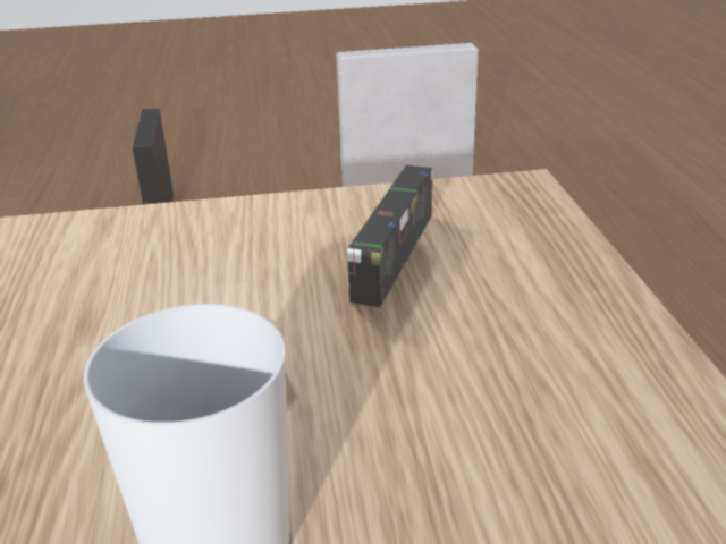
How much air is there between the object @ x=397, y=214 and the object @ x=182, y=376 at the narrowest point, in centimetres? 17.6 centimeters
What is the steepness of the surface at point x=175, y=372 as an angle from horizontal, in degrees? 87°
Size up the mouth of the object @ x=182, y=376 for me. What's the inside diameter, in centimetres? 7.7 centimeters
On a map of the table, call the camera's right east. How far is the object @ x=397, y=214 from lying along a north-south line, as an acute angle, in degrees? 19°
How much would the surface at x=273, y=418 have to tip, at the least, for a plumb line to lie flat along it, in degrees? 3°
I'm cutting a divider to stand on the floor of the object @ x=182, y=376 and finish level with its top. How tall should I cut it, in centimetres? 10.5 centimeters
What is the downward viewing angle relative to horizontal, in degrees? 31°
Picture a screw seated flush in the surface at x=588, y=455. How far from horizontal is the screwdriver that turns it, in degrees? 90°
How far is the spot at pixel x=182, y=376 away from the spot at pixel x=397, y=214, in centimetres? 24.3 centimeters
